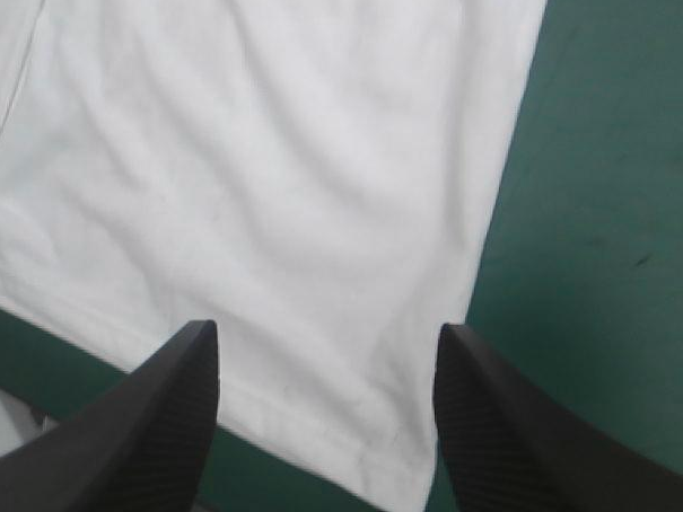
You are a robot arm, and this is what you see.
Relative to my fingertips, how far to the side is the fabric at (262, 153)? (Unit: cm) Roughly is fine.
Left: 3 cm.

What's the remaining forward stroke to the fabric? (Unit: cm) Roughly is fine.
19 cm.

